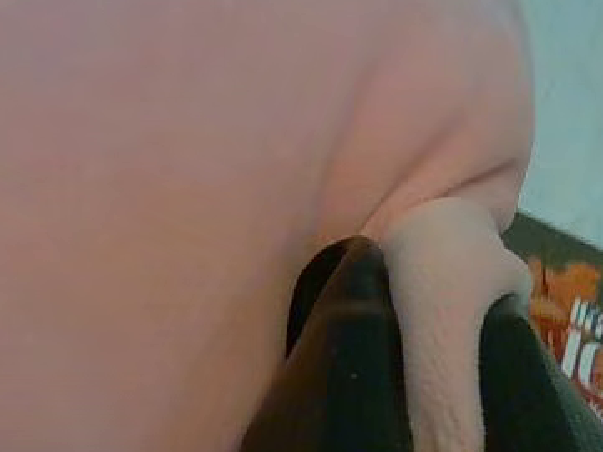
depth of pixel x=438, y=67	106 mm
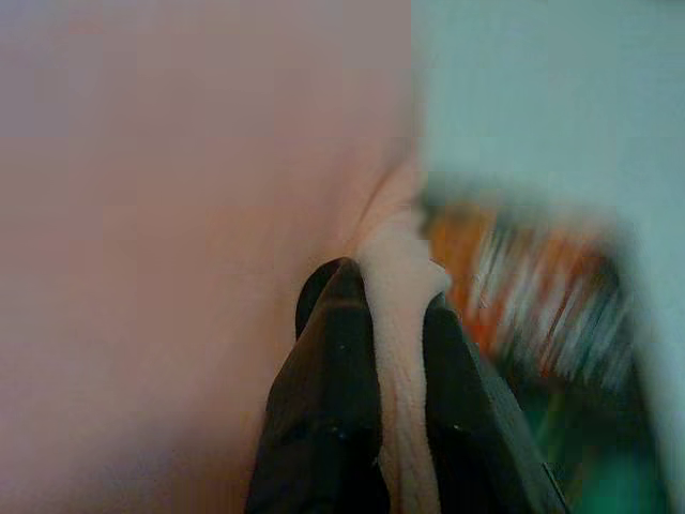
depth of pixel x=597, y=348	197 mm
